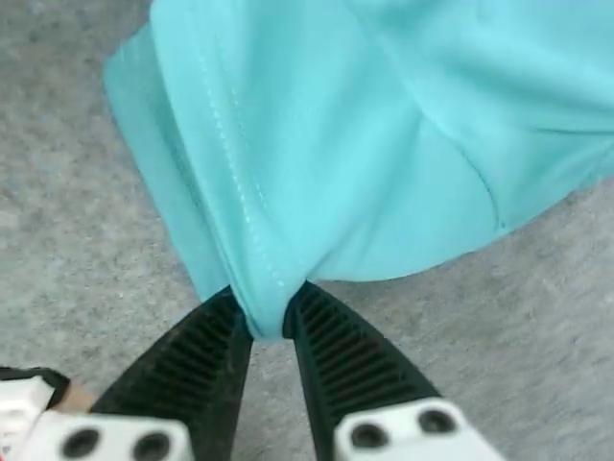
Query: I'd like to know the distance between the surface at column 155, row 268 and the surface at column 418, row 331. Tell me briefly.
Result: Best guess: 12.5 centimetres.
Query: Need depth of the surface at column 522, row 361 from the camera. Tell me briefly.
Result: About 22.8 centimetres.
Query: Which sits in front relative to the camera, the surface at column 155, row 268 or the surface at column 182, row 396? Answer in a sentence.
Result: It's the surface at column 182, row 396.
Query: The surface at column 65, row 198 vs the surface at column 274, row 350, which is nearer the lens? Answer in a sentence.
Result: The surface at column 65, row 198 is closer to the camera.
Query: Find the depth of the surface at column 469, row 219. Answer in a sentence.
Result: It's 18.7 centimetres away.
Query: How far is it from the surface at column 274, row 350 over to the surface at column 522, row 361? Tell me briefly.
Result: Close to 13.0 centimetres.
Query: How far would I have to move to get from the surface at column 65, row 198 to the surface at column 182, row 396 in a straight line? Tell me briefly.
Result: About 11.3 centimetres apart.
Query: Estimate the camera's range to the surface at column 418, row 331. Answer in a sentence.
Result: It's about 21.1 centimetres away.
